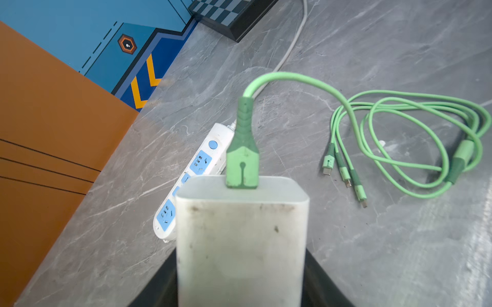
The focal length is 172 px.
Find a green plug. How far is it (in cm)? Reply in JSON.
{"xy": [242, 166], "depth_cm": 7.6}
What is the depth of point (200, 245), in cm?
6.4
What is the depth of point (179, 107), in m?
0.426
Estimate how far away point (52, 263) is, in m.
0.421
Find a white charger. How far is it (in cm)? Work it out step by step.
Position in the image: (239, 239)
Endpoints: (176, 241), (306, 241)
Size in pixels = 306 - 176 = 130 px
True size ≈ 5.0 cm
Depth = focal length · true size / size in pixels = 172 · 5.0 / 130 = 6.6 cm
